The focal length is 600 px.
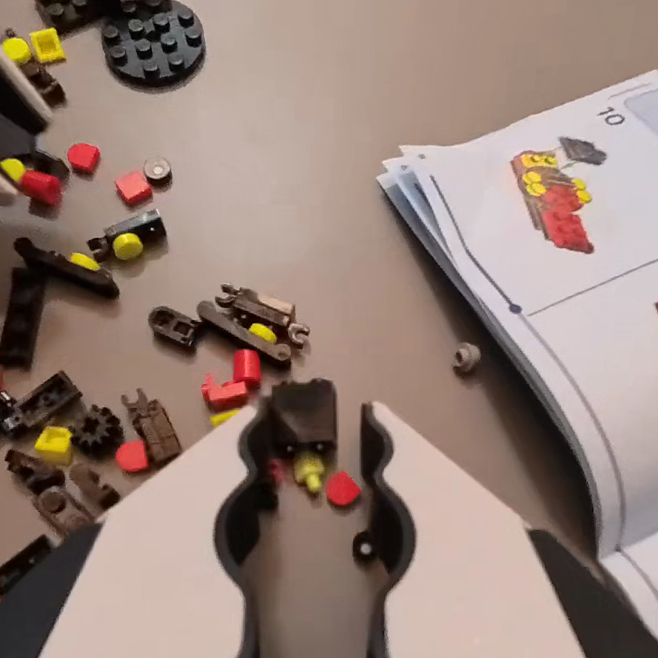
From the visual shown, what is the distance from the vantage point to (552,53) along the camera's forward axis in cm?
22.2

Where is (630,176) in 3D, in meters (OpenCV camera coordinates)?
(0.086, -0.040, 0.187)

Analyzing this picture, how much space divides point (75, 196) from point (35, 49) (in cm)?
5.2

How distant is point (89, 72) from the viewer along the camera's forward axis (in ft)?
0.69

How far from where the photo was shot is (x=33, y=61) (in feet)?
0.67

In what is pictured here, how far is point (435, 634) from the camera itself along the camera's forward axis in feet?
0.23

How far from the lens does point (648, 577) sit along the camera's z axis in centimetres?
14.1

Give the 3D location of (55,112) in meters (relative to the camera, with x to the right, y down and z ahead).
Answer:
(-0.084, -0.062, 0.202)

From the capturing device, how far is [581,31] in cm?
22.7

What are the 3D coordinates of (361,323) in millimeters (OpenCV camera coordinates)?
(9, 1, 175)

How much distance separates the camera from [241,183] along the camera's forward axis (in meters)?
0.19

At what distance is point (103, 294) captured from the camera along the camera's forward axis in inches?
6.77

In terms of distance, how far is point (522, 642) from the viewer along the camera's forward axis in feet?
0.22
